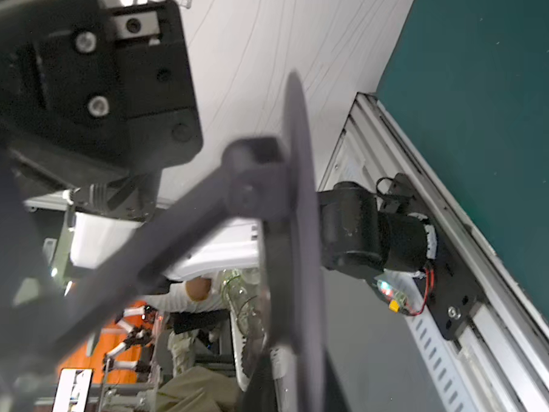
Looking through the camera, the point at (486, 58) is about 428 mm away.
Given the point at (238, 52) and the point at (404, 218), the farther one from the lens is the point at (238, 52).
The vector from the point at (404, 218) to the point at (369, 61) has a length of 289 mm.
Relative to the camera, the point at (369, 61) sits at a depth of 650 mm.
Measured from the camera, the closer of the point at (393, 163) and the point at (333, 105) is the point at (393, 163).
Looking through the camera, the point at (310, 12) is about 589 mm away.
